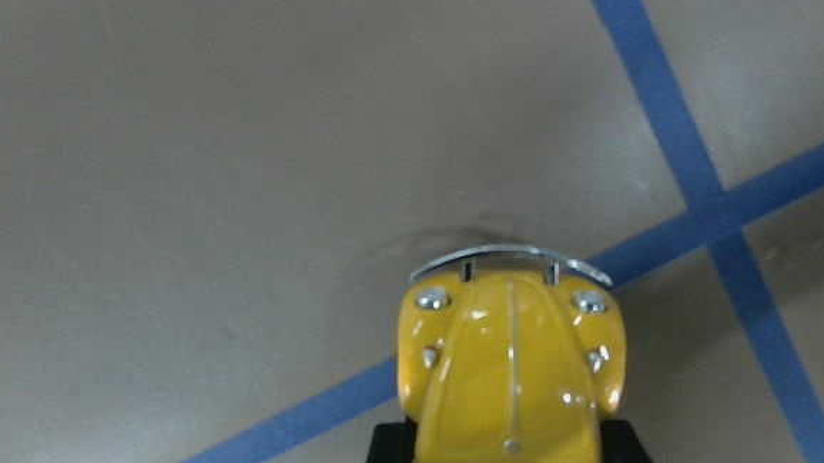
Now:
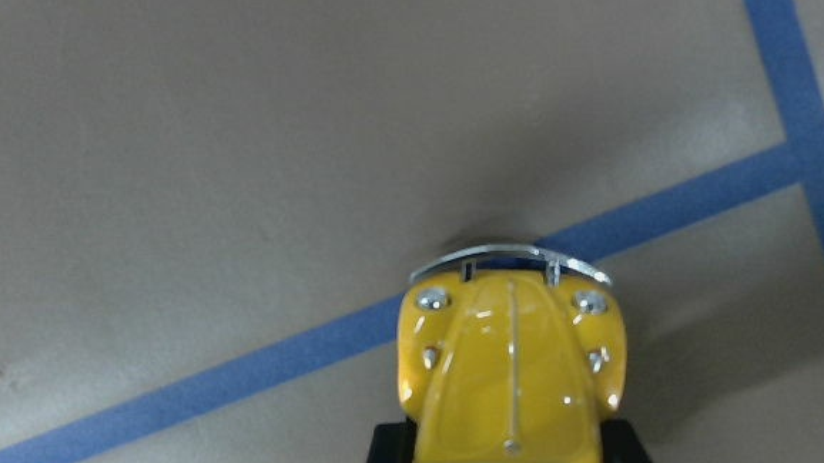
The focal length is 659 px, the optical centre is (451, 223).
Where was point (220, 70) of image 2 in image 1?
[176, 192]
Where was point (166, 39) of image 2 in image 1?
[124, 169]
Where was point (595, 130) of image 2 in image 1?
[517, 216]
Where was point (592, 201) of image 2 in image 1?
hidden
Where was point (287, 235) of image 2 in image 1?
[250, 332]
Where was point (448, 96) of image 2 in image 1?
[383, 197]
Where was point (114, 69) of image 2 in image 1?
[80, 199]
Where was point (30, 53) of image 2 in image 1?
[2, 191]
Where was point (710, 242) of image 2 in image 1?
[631, 304]
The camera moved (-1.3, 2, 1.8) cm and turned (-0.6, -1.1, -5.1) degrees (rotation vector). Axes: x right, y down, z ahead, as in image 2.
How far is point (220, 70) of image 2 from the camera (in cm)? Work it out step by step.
Match in image 1: (176, 192)
Lens distortion: small
Corrected for the turn = (176, 192) rotated by (0.6, 1.1, 5.1) degrees = (195, 162)
Shift in y = 162 − 70 = 92 px
Pixels from centre = 162 − 223 = -61 px
Depth = (focal length × move down − pixels from centre × move ahead) / shift = (659 × 2 − (-61) × 1.8) / 92 = (1318 − (-109.8)) / 92 = 1427.8 / 92 = 15.5 cm
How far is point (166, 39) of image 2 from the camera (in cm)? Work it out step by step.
Match in image 1: (124, 169)
Lens distortion: small
Corrected for the turn = (124, 169) rotated by (0.6, 1.1, 5.1) degrees = (146, 135)
Shift in y = 135 − 39 = 96 px
Pixels from centre = 135 − 223 = -88 px
Depth = (focal length × move down − pixels from centre × move ahead) / shift = (659 × 2 − (-88) × 1.8) / 96 = (1318 − (-158.4)) / 96 = 1476.4 / 96 = 15.4 cm
